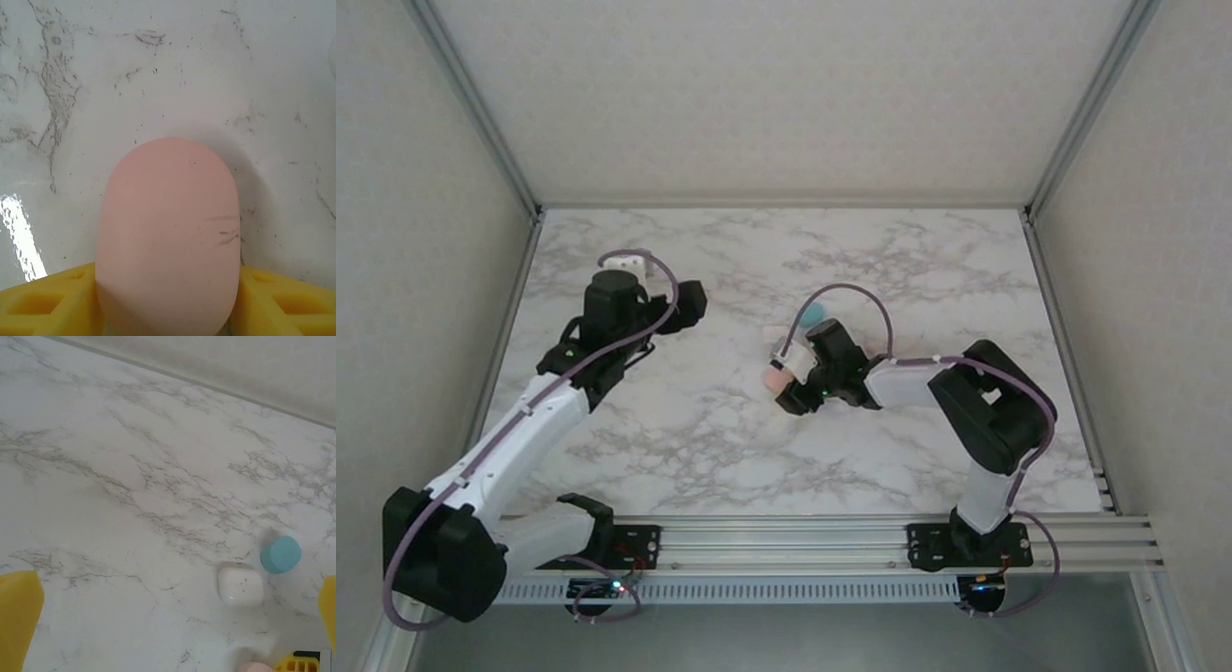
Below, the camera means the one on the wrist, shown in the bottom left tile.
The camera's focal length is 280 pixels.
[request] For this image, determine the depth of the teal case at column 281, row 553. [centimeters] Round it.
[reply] Its depth is about 36 centimeters.
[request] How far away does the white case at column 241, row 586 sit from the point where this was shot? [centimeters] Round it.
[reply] Roughly 32 centimeters from the viewpoint.
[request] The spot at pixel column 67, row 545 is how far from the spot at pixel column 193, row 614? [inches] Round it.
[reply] About 6 inches apart.
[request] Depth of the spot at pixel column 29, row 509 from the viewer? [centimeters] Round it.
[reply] Approximately 30 centimeters.
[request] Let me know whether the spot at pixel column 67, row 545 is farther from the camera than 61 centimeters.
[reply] Nope
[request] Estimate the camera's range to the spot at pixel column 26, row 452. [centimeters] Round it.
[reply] The camera is 32 centimeters from the spot at pixel column 26, row 452.
